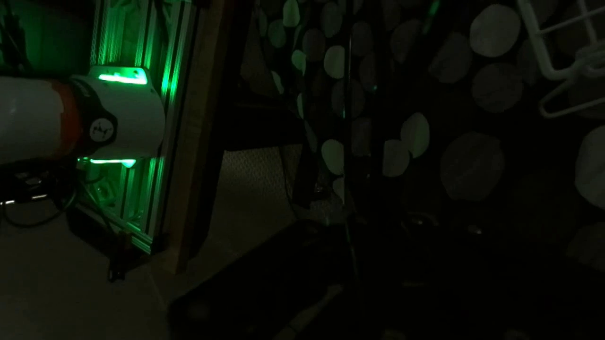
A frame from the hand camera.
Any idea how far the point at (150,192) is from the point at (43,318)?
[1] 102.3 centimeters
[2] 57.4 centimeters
1
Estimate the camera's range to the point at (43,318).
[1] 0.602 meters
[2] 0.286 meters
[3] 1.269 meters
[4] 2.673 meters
3
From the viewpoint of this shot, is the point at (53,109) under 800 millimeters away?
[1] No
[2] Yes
2
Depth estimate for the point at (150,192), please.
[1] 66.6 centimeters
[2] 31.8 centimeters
1
